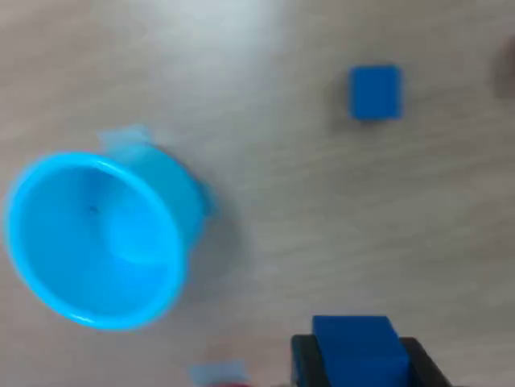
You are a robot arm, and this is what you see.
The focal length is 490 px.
What would you say the width of the light blue cup is?
10.2 cm.
